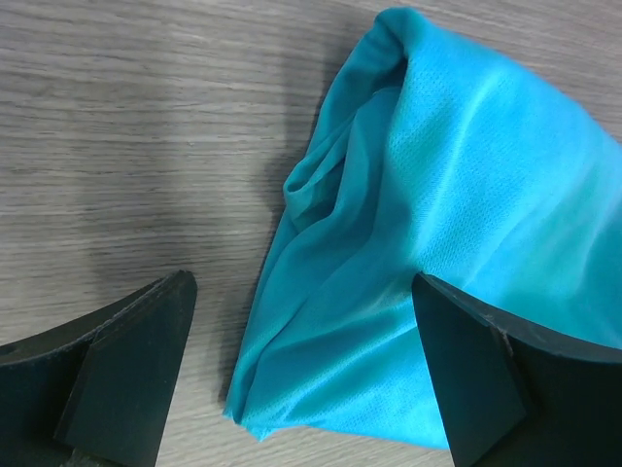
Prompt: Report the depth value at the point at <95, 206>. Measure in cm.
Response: It's 13.6 cm away.

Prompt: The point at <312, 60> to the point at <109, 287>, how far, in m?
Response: Looks like 0.123 m.

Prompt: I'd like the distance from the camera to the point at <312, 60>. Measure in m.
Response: Looks like 0.163 m.

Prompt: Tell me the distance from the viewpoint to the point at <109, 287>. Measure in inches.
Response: Around 5.6 in.

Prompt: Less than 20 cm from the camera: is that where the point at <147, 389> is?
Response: Yep

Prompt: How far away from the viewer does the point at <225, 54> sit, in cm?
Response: Roughly 14.7 cm from the viewpoint.

